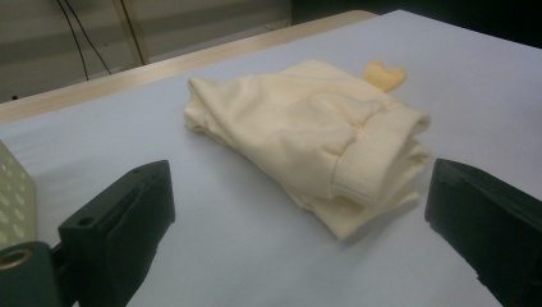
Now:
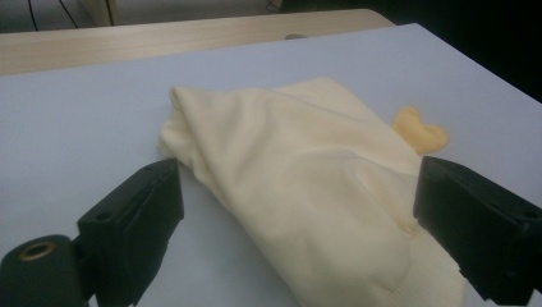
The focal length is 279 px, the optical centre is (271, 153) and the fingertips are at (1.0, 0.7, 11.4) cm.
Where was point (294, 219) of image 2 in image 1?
[274, 132]
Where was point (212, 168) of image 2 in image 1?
[219, 119]
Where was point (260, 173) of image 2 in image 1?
[253, 117]
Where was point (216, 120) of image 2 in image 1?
[221, 93]
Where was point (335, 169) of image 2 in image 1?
[306, 103]
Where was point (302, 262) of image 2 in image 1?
[280, 155]
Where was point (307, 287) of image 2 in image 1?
[284, 169]
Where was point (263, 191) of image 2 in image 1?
[255, 125]
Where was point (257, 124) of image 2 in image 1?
[252, 93]
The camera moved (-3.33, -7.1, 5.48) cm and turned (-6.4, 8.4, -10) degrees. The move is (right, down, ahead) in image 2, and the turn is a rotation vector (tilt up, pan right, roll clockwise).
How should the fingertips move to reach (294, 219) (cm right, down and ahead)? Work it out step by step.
In image 1: (274, 132)
Lens distortion: small
Without the rotation = (274, 132) rotated by (6.4, -8.4, 10) degrees = (239, 97)
Disparity in y = 97 - 219 = -122 px
Pixels from centre = 97 - 153 = -56 px
Depth = (focal length * move down - pixels from centre * move ahead) / disparity = (279 * (-7.1) - (-56) * 5.48) / (-122) = (-1980.9 - (-306.88)) / (-122) = -1674.02 / (-122) = 13.7 cm
Right of the camera = (x - centre x) * depth / focal length = (294 - 271) * 13.7 / 279 = 1.1 cm
Down from the camera = (y - centre y) * depth / focal length = (219 - 153) * 13.7 / 279 = 3.2 cm
From the fingertips = (right, down, depth) - fingertips = (1.1, 3.2, 13.7) - (1.0, 0.7, 11.4) = (0.1, 2.5, 2.3) cm
Between the fingers? no
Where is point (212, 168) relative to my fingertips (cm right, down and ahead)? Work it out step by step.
In image 1: (219, 119)
Lens distortion: small
Without the rotation = (219, 119) rotated by (6.4, -8.4, 10) degrees = (184, 72)
Disparity in y = 72 - 168 = -96 px
Pixels from centre = 72 - 153 = -81 px
Depth = (focal length * move down - pixels from centre * move ahead) / disparity = (279 * (-7.1) - (-81) * 5.48) / (-96) = (-1980.9 - (-443.88)) / (-96) = -1537.02 / (-96) = 16.0 cm
Right of the camera = (x - centre x) * depth / focal length = (212 - 271) * 16.0 / 279 = -3.4 cm
Down from the camera = (y - centre y) * depth / focal length = (168 - 153) * 16.0 / 279 = 0.9 cm
From the fingertips = (right, down, depth) - fingertips = (-3.4, 0.9, 16.0) - (1.0, 0.7, 11.4) = (-4.4, 0.2, 4.6) cm
Between the fingers? no
